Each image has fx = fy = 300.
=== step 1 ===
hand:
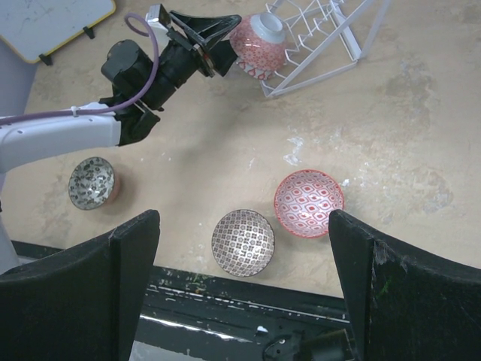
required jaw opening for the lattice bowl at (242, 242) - 113mm
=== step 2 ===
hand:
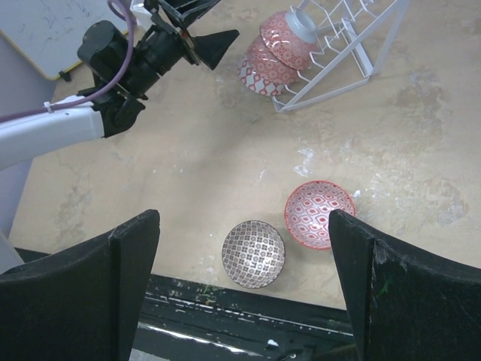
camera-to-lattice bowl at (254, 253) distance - 532mm
